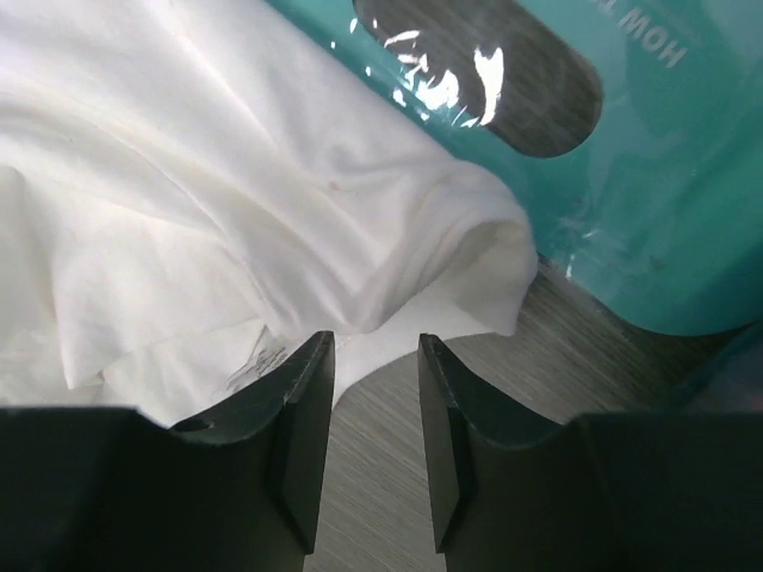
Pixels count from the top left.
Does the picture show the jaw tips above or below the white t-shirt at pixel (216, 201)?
below
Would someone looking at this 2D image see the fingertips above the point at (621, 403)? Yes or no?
yes
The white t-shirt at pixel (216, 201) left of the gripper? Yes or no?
yes
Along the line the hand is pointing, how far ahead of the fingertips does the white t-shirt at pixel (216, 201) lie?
37 mm
